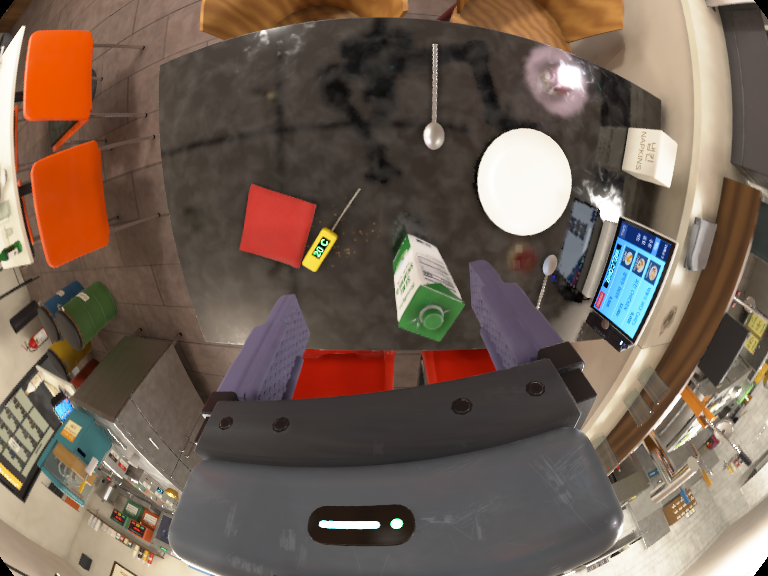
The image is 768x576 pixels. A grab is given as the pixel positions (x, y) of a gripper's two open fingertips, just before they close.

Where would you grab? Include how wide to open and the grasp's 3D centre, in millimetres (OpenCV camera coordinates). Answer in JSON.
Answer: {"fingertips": [[321, 222], [344, 236]], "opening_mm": 52, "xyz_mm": [-98, -113, 530]}

